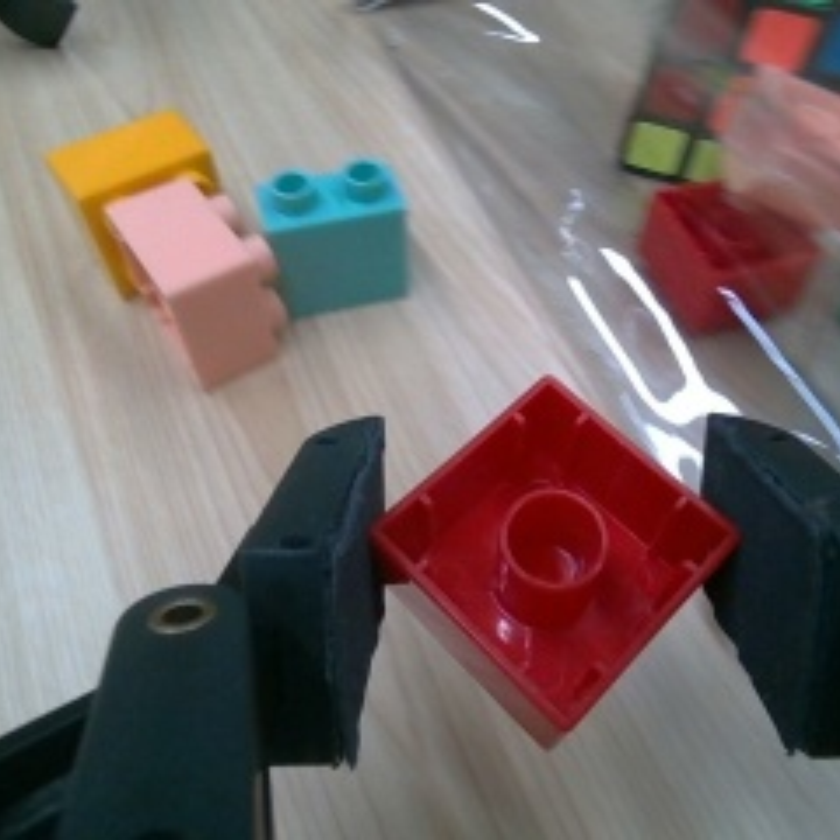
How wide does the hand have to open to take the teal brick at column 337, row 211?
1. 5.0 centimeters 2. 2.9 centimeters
2
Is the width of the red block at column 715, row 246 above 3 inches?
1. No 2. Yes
1
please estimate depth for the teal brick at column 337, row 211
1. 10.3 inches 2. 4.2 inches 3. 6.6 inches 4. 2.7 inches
3
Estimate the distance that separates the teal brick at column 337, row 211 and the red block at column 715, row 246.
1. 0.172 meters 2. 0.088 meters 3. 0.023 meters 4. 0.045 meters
2
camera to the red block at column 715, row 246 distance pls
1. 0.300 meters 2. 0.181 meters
2
